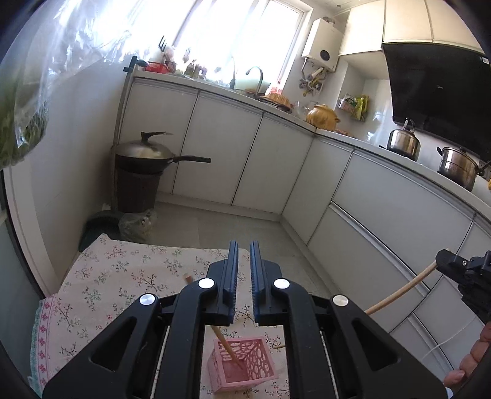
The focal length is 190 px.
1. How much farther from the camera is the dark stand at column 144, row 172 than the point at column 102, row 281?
~46.8 cm.
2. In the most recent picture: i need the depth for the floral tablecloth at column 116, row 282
~30.3 cm.
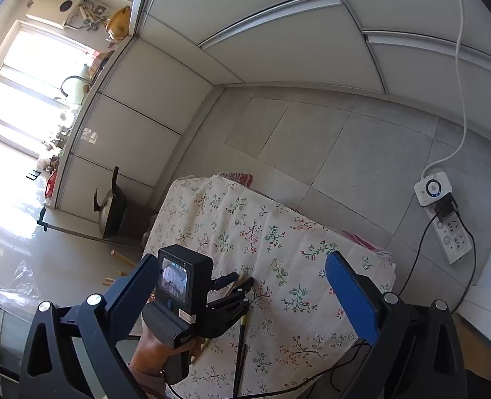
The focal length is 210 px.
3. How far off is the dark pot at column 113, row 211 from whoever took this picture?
~94.5 cm.
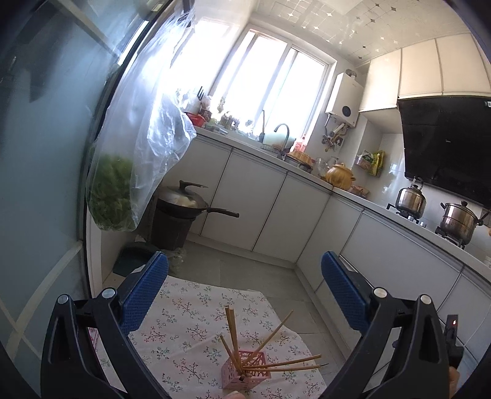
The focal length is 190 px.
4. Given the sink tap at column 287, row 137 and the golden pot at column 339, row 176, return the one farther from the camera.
The sink tap.
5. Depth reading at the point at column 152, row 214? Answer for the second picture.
~118.7 cm.
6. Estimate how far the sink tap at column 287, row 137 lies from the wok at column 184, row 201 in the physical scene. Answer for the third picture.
~108.5 cm.
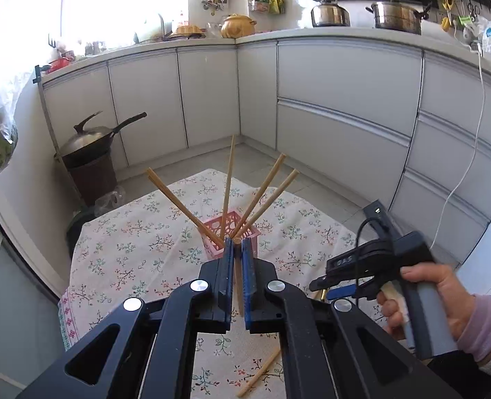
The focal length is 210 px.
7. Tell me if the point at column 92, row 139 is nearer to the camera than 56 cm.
No.
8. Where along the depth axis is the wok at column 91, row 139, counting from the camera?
~71.5 cm.
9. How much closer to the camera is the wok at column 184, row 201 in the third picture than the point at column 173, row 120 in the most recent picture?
23.6 cm.
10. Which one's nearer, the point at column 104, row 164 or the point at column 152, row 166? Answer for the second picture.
The point at column 104, row 164.
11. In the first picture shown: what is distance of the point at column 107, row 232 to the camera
~65.5 cm.
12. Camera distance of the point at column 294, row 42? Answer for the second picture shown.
~45.0 cm.
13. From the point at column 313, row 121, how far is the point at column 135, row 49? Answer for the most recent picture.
~102.0 cm.
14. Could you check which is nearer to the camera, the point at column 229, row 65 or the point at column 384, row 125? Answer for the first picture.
The point at column 384, row 125.
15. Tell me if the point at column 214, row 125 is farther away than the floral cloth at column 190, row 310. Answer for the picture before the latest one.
Yes.
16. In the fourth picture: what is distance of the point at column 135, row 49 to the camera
~82.0 cm.
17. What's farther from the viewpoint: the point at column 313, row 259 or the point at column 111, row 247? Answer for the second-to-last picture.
The point at column 313, row 259.
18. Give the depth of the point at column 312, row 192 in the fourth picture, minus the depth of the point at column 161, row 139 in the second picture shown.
-18.9 cm.
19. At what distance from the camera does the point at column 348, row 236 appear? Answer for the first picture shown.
~83.8 cm.
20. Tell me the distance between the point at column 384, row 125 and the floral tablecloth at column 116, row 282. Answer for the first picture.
~182.2 cm.
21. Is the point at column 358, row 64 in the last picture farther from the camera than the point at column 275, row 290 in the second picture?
Yes.
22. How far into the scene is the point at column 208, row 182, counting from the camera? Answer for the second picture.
~53.5 cm.
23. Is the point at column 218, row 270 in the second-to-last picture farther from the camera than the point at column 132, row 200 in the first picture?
Yes.
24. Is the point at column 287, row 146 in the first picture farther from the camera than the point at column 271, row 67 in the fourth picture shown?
Yes.
